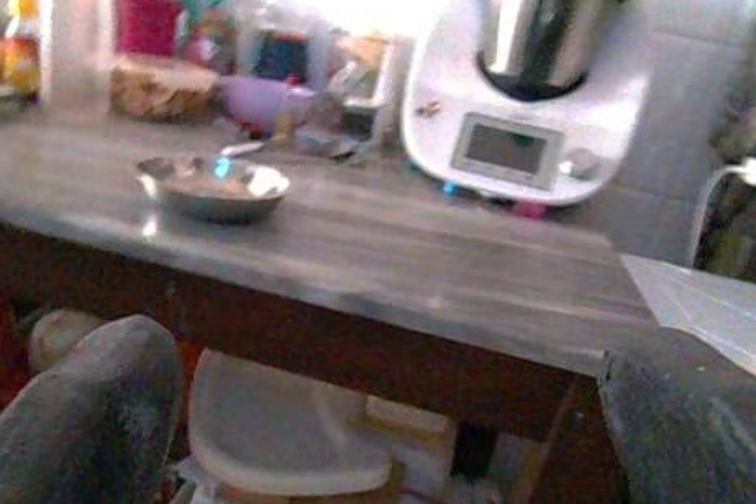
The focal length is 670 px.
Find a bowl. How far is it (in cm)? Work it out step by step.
Pixel: (228, 199)
Edge pixels: (142, 184), (286, 194)
Size in the image = √((286 - 142)² + (194 - 184)²) = 144 px
Actual size ≈ 11.4 cm
Distance from the camera = focal length · actual size / size in the image = 670 · 11.4 / 144 = 53.0 cm
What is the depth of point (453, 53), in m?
0.82
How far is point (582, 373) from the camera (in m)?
0.44
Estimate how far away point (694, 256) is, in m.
0.91
